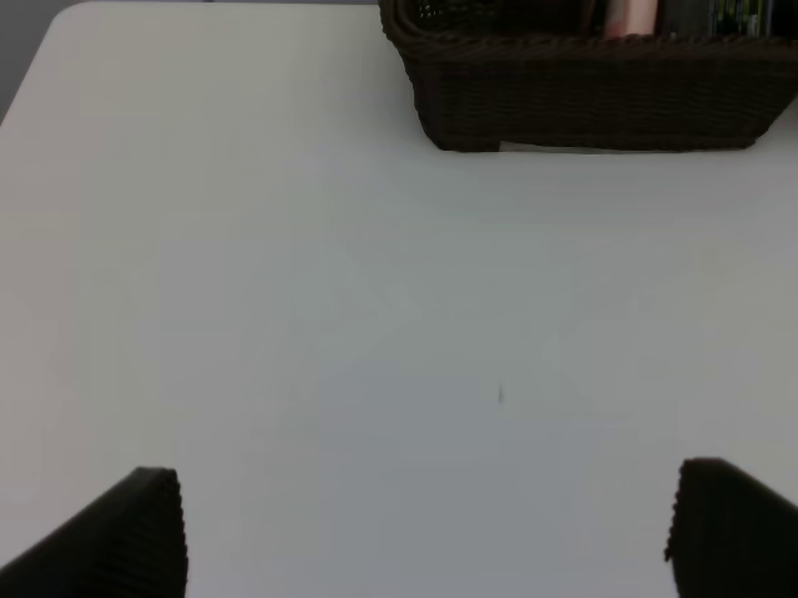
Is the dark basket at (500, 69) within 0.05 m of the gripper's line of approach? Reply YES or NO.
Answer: NO
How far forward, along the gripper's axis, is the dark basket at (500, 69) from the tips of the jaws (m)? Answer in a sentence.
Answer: The dark basket at (500, 69) is 0.372 m ahead.
